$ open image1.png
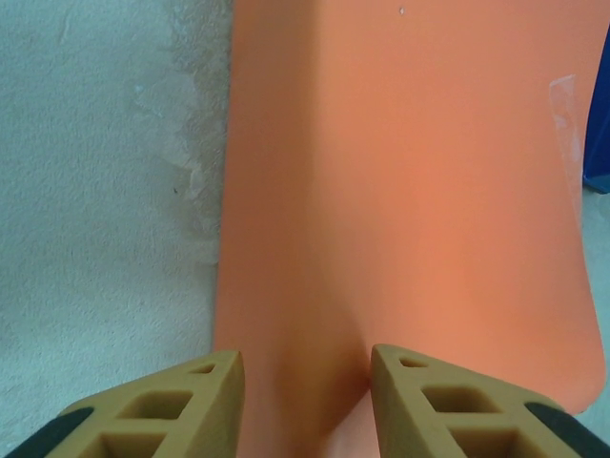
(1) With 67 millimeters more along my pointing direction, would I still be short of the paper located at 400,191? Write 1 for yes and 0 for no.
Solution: 0
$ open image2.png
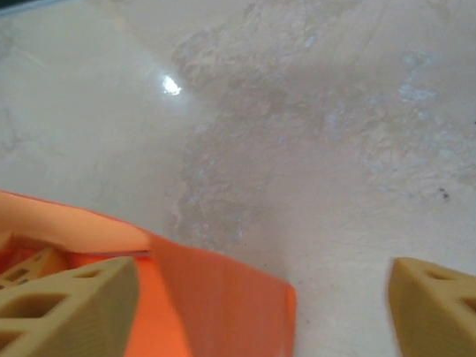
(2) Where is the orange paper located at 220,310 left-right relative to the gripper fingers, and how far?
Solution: Left by 22 millimeters
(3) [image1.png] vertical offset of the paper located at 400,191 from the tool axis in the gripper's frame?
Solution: Up by 34 millimeters
